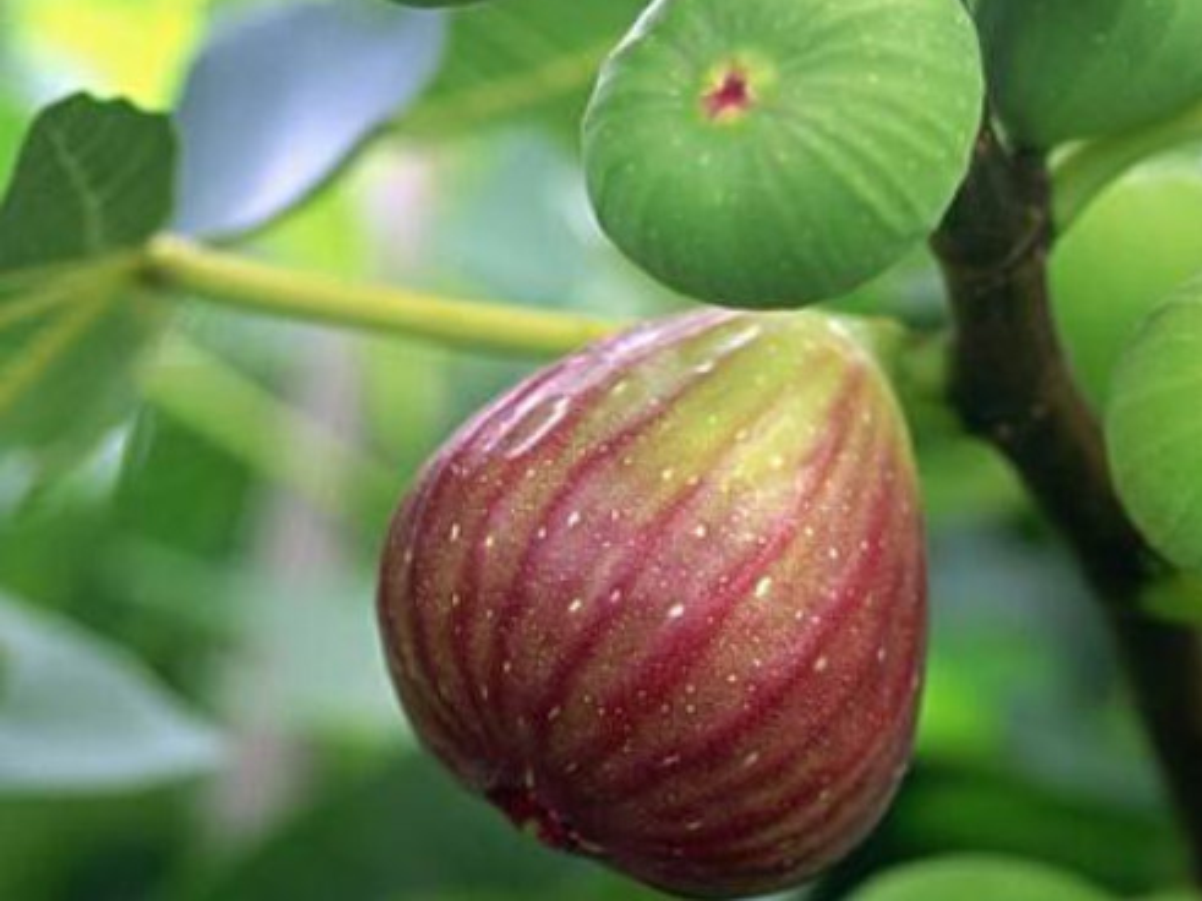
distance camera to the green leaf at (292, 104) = 0.563m
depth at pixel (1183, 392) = 0.426m
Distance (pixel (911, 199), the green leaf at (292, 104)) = 0.175m
